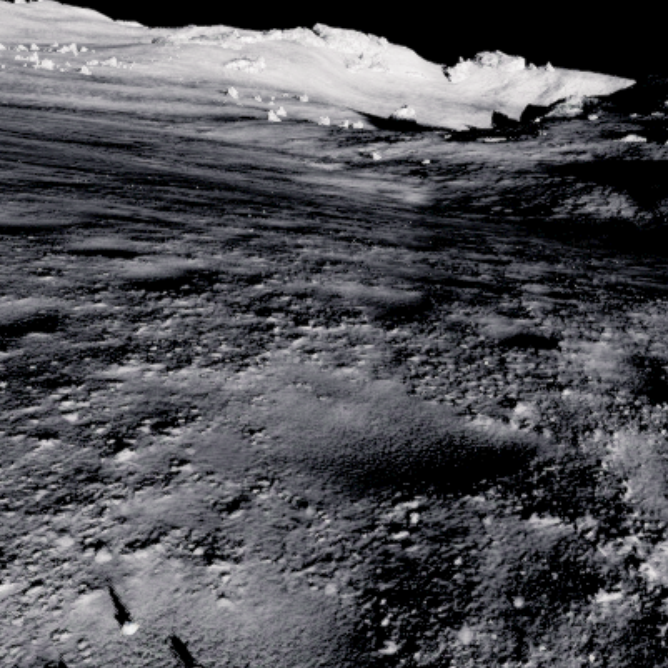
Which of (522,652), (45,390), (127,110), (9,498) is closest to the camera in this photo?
(522,652)

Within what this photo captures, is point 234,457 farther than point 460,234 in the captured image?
No

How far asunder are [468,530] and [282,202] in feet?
34.9

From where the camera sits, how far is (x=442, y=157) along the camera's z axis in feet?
131

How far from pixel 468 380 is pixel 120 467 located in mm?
2365

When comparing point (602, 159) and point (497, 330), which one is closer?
point (497, 330)

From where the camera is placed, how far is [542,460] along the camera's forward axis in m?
2.88

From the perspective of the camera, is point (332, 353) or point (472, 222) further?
point (472, 222)

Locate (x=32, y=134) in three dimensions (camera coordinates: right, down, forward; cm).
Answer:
(-1242, -825, 2221)

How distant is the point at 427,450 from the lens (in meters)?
2.80

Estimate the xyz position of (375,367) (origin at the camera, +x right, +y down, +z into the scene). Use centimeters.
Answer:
(29, 23, 372)

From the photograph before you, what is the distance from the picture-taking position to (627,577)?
7.03 ft

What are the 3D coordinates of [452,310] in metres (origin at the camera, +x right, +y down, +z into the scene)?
(1.18, -0.23, 5.30)

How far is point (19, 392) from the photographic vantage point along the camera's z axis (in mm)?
2732

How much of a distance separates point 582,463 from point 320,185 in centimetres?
2092

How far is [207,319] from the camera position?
4083 mm

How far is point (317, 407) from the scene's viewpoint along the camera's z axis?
3.07m

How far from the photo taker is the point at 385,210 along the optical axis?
15636mm

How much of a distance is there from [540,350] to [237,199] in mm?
8234

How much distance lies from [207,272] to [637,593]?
4.31 m

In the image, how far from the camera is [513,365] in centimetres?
413

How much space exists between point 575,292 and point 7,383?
6.66 meters

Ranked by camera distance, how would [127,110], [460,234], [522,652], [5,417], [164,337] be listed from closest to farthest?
[522,652] < [5,417] < [164,337] < [460,234] < [127,110]
